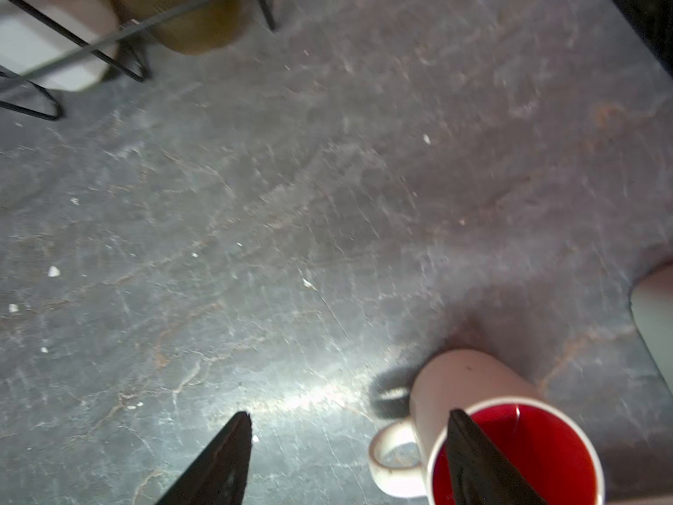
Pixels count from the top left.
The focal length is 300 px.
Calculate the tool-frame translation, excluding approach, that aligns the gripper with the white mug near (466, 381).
Go 7.3 centimetres right and 5.3 centimetres down.
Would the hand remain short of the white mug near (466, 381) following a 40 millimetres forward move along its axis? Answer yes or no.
yes
